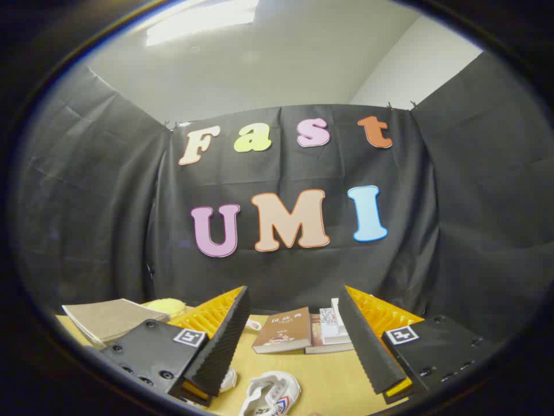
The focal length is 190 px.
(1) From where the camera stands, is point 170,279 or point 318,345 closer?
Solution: point 318,345
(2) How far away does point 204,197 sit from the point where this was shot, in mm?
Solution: 1130 mm
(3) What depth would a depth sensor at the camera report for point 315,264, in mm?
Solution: 866 mm
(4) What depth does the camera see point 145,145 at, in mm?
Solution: 1130 mm
